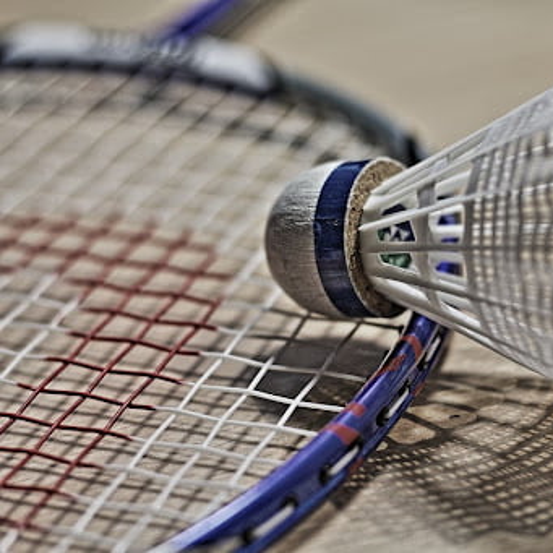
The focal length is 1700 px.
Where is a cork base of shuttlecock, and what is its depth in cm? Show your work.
Position in the image: (326, 239)
Edge pixels: (325, 313), (331, 162)
Size in the image = √((331 - 325)² + (313 - 162)²) = 151 px
Actual size ≈ 2.5 cm
Depth = focal length × actual size / size in the image = 1700 × 2.5 / 151 = 28.1 cm
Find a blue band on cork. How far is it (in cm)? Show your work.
Position in the image: (336, 239)
Edge pixels: (336, 167), (341, 312)
Size in the image = √((341 - 336)² + (312 - 167)²) = 145 px
Actual size ≈ 2.4 cm
Depth = focal length × actual size / size in the image = 1700 × 2.4 / 145 = 28.1 cm
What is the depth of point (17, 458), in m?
0.28
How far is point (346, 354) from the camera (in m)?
0.30
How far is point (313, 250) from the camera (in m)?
0.28
